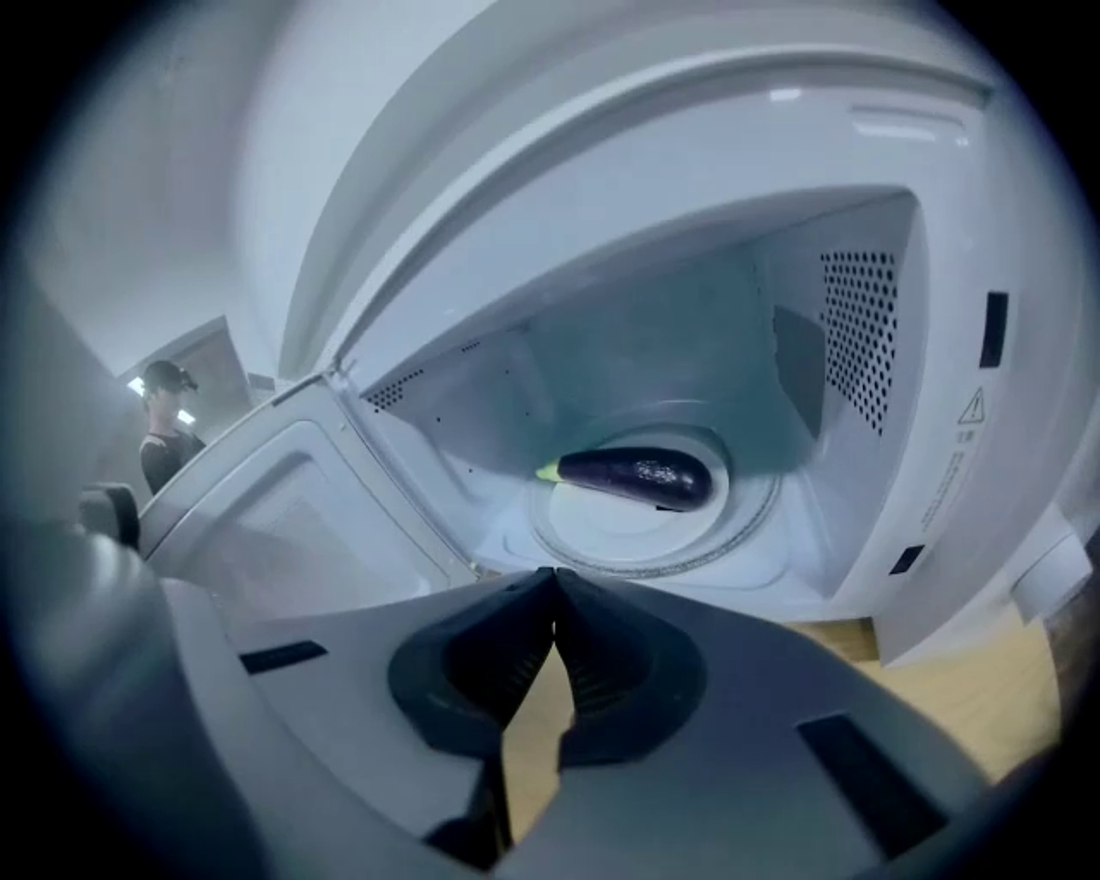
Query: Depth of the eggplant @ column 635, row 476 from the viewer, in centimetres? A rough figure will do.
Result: 20 cm, roughly.
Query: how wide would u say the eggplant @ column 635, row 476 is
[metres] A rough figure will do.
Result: roughly 0.04 m
